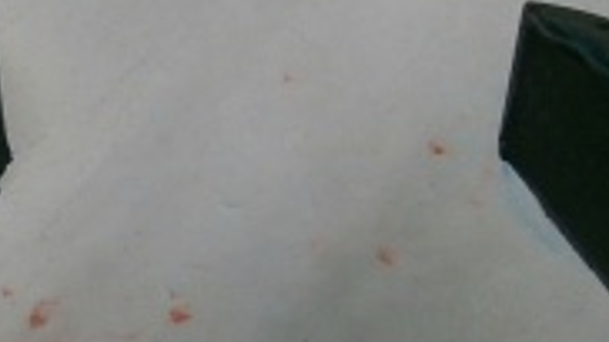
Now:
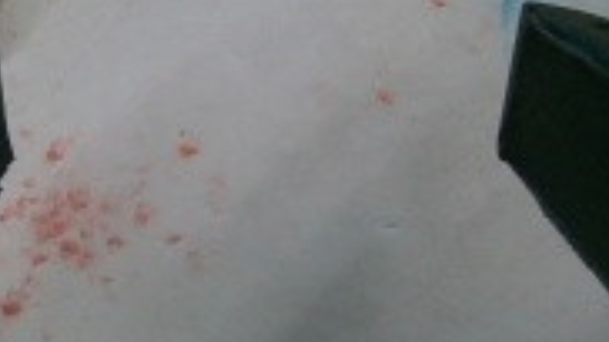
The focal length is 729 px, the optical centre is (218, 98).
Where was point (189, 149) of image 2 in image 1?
[179, 314]
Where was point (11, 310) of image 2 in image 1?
out of view
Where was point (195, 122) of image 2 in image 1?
[186, 283]
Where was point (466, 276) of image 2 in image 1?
out of view
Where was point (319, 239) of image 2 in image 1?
out of view
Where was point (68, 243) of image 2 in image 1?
out of view
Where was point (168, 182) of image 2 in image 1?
out of view
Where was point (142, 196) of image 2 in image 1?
out of view
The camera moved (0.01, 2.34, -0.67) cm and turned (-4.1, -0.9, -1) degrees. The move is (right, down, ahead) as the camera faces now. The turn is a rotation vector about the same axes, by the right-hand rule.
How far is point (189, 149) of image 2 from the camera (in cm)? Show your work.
Match in image 1: (179, 314)
Lens distortion: small
With the camera's turn undone = (179, 314) rotated by (4.1, 0.9, 1) degrees = (188, 258)
Shift in y = 258 - 149 = 109 px
Pixels from centre = 258 - 98 = 160 px
Depth = (focal length * move down - pixels from centre * move ahead) / shift = (729 * 2.34 - 160 * (-0.67)) / 109 = (1705.86 - (-107.2)) / 109 = 1813.06 / 109 = 16.6 cm
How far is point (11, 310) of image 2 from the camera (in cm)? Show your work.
Match in image 1: out of view, so can't triangulate
Depth by eye: about 15.5 cm
